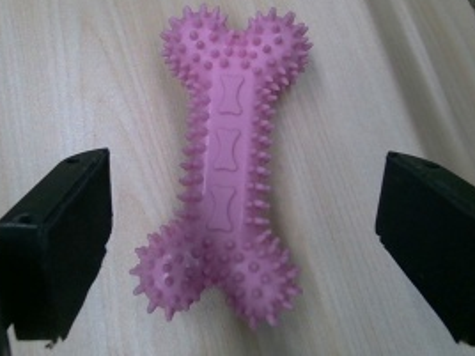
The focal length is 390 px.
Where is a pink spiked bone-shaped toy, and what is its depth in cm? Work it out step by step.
Position in the image: (217, 248)
Opposite edges: (216, 284), (229, 31)
Apparent span = √((229 - 216)² + (284 - 31)²) = 253 px
Physical span ≈ 9.2 cm
Distance from the camera = focal length × physical span / apparent span = 390 × 9.2 / 253 = 14.2 cm
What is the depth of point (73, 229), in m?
0.076
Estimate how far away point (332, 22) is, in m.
0.174
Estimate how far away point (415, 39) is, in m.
0.170
